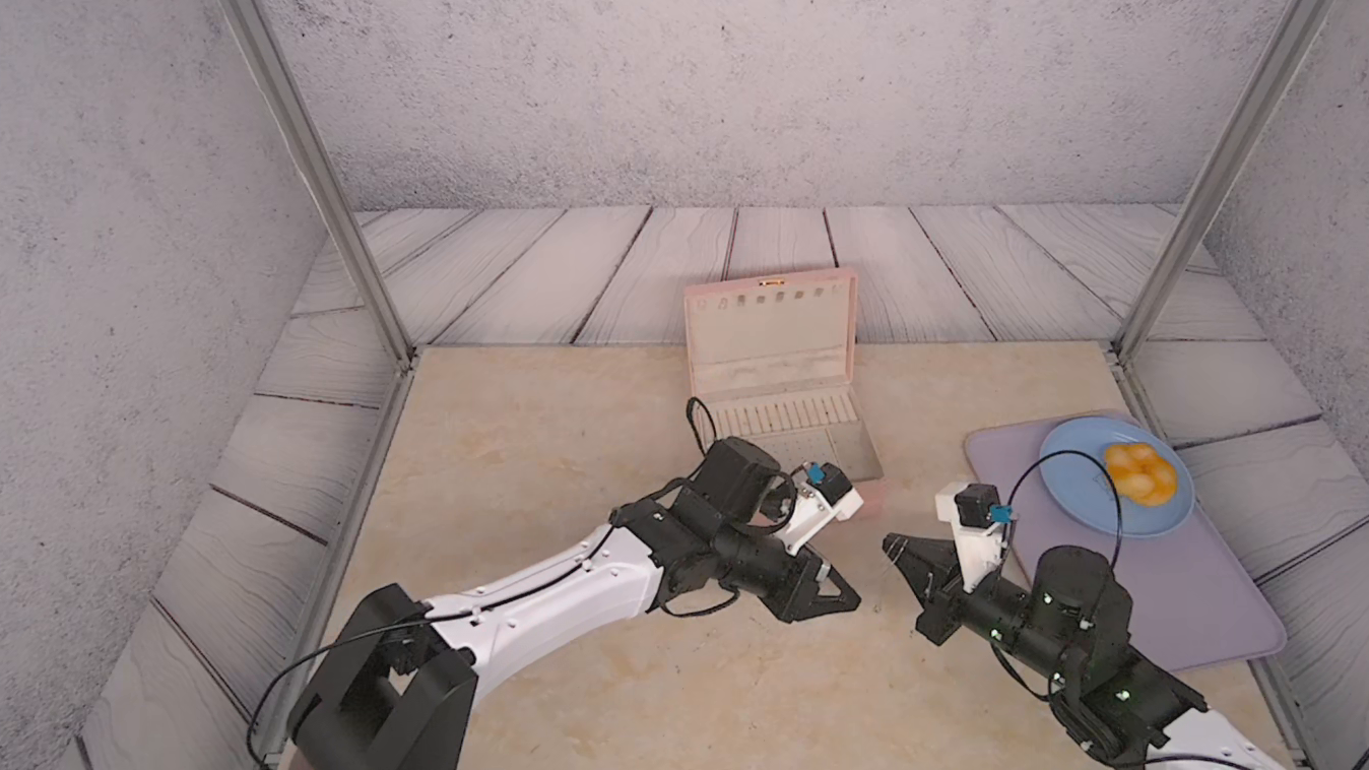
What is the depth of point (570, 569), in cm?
54.7
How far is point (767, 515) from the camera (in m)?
0.733
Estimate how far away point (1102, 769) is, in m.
0.824
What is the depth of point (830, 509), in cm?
72.6
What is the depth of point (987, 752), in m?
0.836
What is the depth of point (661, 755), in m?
0.839
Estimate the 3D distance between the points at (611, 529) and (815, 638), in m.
0.434
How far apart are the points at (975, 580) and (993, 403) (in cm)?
54.8
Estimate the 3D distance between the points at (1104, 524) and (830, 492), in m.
0.468
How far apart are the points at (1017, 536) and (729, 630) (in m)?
0.412
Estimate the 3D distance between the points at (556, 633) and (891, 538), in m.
0.360
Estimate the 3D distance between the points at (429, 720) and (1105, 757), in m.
0.483
